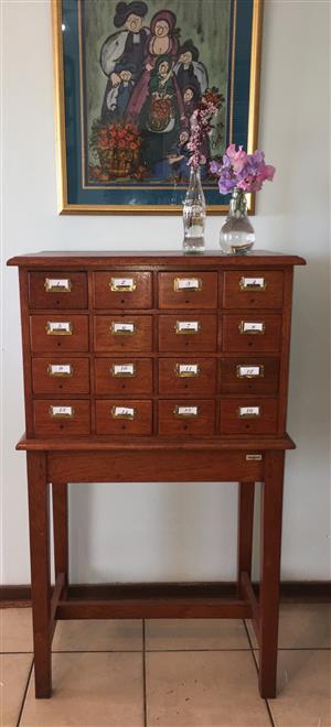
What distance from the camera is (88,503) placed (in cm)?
227

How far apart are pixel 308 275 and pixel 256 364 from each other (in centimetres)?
59

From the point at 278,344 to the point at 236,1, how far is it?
3.53ft

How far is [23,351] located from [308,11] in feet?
4.43

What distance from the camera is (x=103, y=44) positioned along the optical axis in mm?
1962

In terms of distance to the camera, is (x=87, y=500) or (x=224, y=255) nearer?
(x=224, y=255)

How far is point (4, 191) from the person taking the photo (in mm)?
2041

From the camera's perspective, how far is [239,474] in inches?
69.3

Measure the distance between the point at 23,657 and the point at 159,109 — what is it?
1764 millimetres

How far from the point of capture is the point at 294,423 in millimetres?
2244

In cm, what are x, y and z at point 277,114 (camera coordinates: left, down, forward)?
(-35, -78, 203)

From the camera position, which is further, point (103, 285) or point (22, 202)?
point (22, 202)

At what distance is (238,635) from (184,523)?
15.9 inches

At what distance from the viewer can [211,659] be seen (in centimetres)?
205

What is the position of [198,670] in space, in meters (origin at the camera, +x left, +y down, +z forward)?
(-0.10, 0.94, 2.00)

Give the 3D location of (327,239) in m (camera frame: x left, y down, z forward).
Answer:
(-0.53, -0.41, 2.12)

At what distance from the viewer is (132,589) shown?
2.33 metres

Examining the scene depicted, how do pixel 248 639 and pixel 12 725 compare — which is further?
pixel 248 639

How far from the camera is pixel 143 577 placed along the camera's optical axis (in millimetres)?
2338

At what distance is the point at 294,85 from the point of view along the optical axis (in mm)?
2014

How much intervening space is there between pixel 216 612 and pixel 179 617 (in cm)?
12
